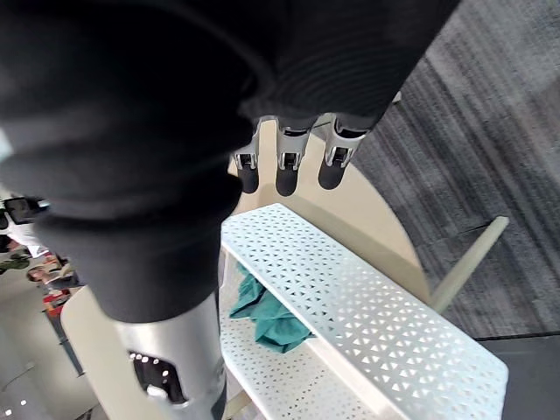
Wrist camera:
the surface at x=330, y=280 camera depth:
10.9 inches
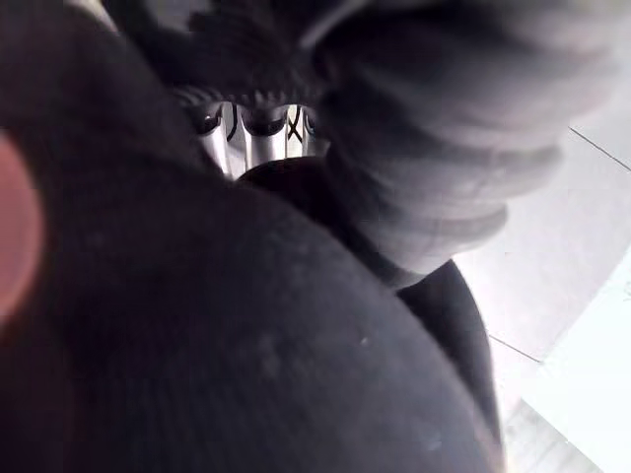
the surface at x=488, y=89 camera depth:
2.6 inches
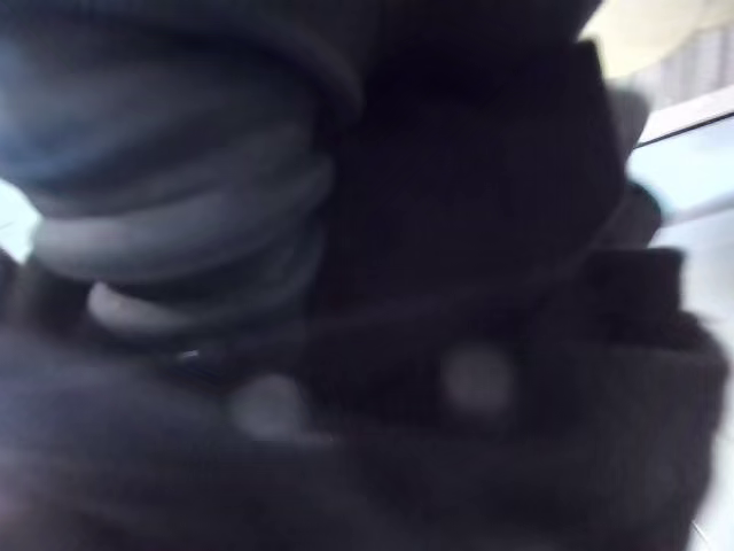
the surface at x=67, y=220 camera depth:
3.3 inches
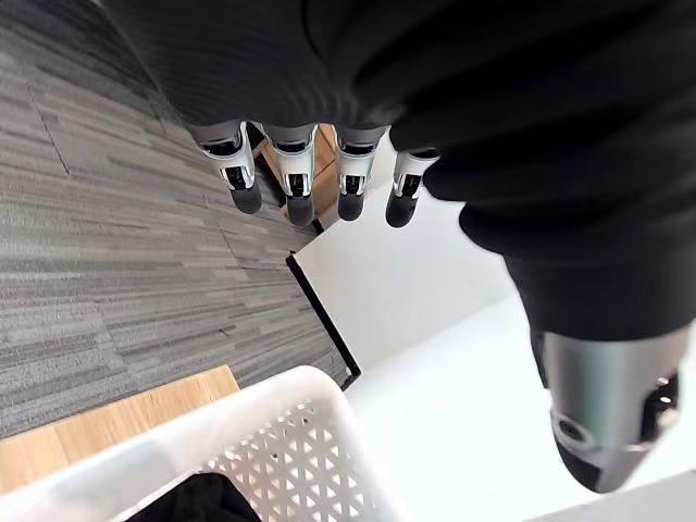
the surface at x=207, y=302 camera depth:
40.4 inches
